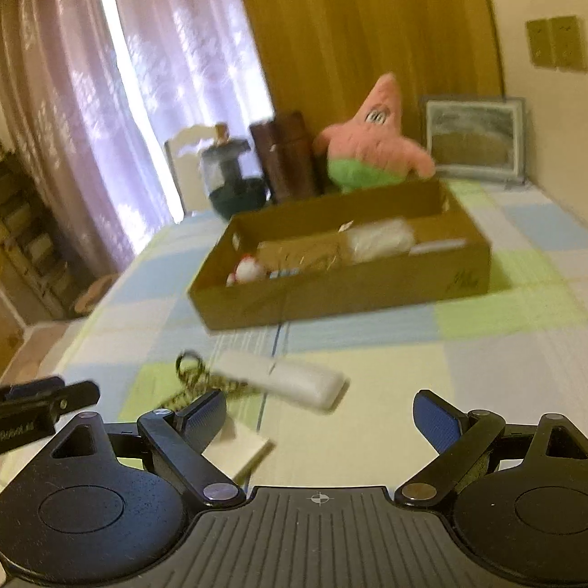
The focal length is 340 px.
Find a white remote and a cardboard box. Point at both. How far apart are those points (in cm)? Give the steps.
White remote: pixel (309, 384), depth: about 29.0 cm
Cardboard box: pixel (437, 274), depth: about 32.9 cm
Offset across the image: about 16.3 cm
Depth offset = 32.9 - 29.0 = 3.9 cm
Straight-line distance = sqrt(offset across the image^2 + depth offset^2) = sqrt(16.3^2 + 3.9^2) = 16.8 cm
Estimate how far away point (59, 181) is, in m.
1.48
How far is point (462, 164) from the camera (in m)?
0.58
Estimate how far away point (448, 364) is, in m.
0.29
